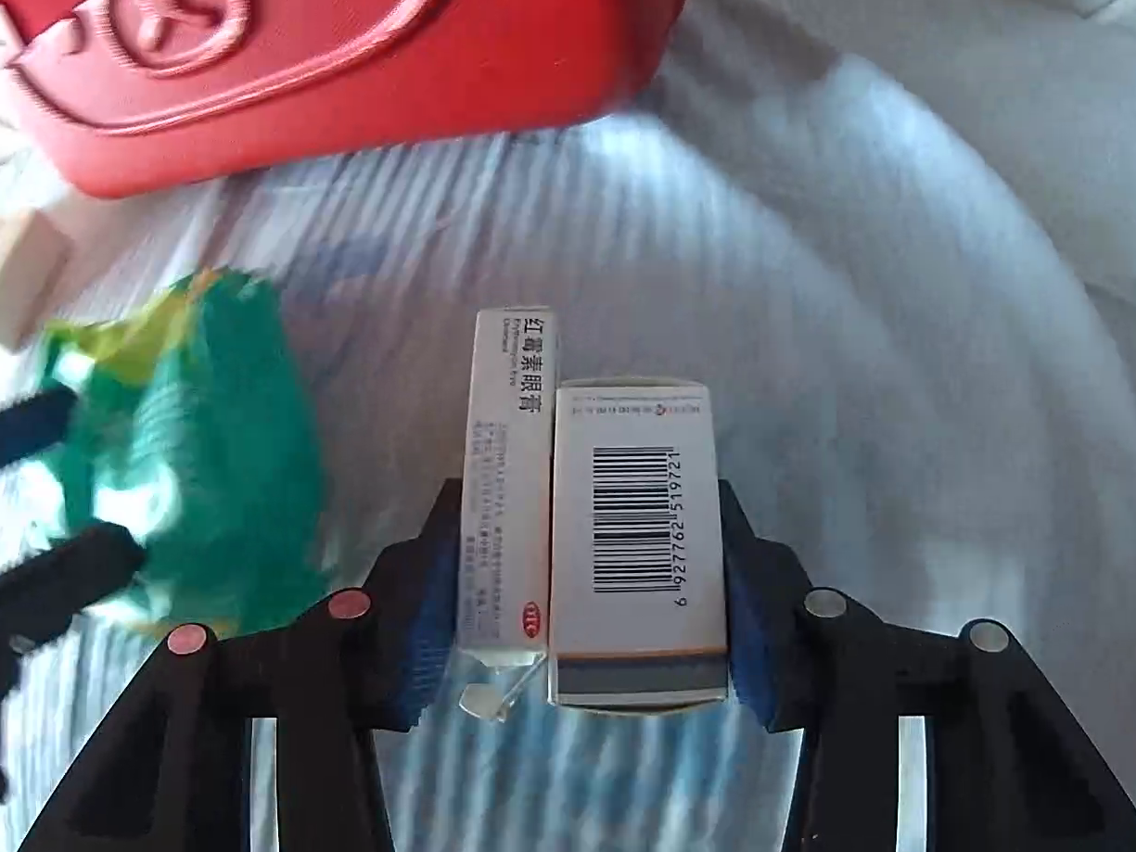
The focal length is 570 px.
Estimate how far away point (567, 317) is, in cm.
15.7
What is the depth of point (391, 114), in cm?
17.5
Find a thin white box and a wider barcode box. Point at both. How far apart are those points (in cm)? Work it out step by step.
Thin white box: pixel (505, 480), depth ≈ 10.3 cm
Wider barcode box: pixel (636, 535), depth ≈ 9.5 cm
Difference across the image ≈ 2.5 cm
Depth difference = 10.3 − 9.5 = 0.8 cm
Straight-line distance = √(difference across the image² + depth difference²) = √(2.5² + 0.8²) = 2.6 cm
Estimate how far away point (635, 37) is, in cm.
16.2
